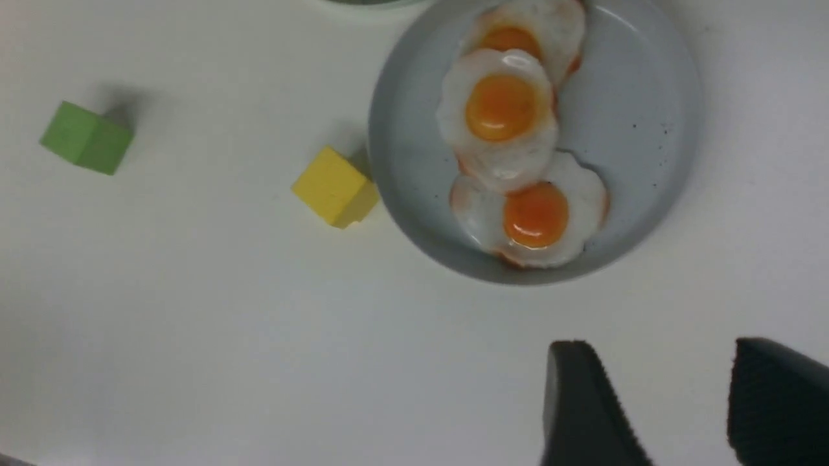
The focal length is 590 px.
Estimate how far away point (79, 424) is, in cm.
41.6
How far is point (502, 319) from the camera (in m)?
0.348
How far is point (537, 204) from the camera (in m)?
0.341
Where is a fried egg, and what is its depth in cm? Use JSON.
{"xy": [531, 225], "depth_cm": 34.0}
